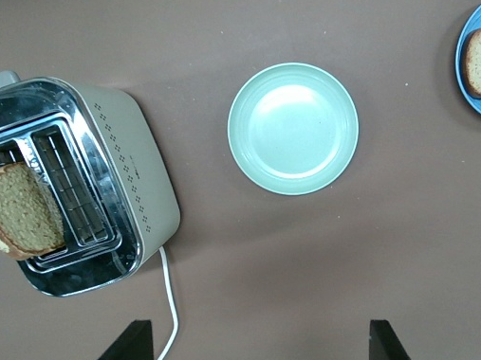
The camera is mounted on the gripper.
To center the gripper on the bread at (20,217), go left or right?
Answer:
left
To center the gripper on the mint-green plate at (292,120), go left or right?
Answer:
right
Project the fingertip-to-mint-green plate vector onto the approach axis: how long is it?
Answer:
16.7 inches
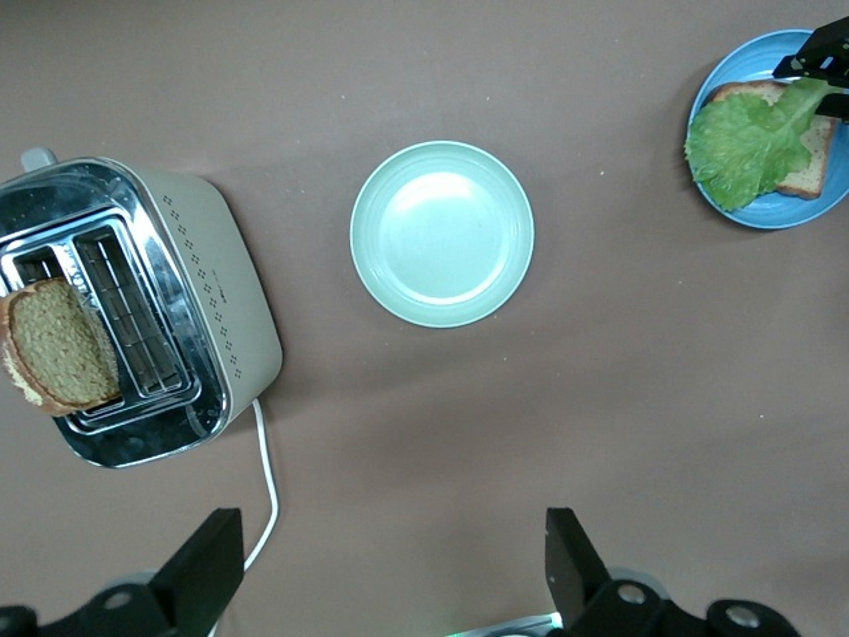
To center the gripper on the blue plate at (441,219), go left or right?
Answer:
right
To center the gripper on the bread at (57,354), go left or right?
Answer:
left
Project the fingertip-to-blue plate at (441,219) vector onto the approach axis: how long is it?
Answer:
16.6 inches
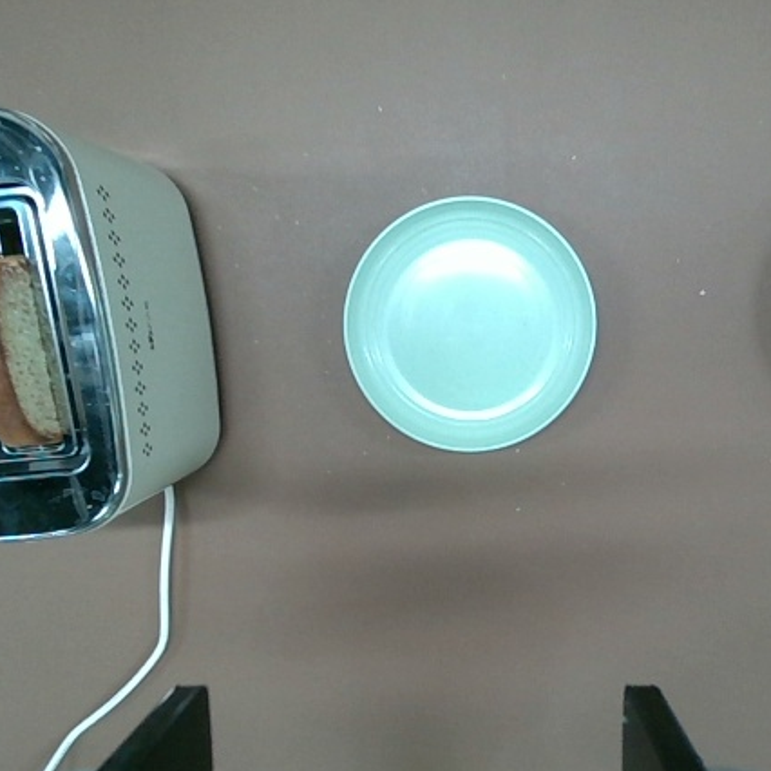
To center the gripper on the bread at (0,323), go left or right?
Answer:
left
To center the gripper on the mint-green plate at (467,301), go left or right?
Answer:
right
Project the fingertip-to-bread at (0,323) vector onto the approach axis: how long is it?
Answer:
8.2 inches
